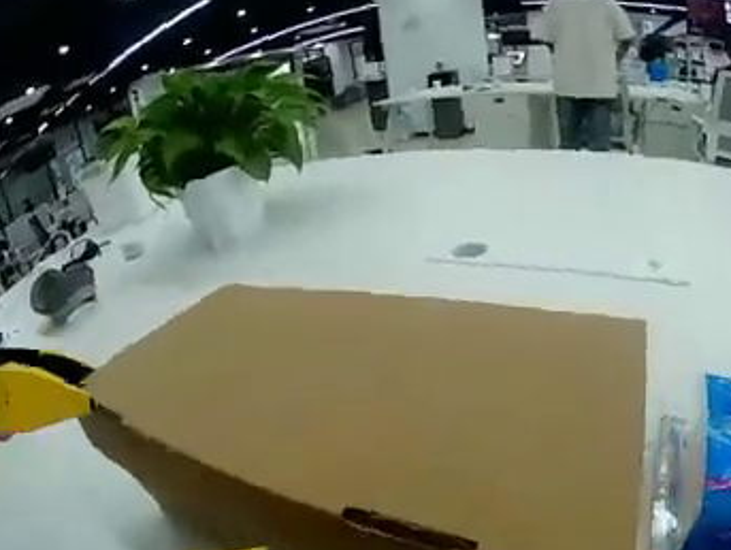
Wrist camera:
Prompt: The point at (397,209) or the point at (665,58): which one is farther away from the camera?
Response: the point at (665,58)

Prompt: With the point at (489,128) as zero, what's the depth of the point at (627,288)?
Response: -8.7 ft

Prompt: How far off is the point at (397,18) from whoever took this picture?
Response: 16.4 ft

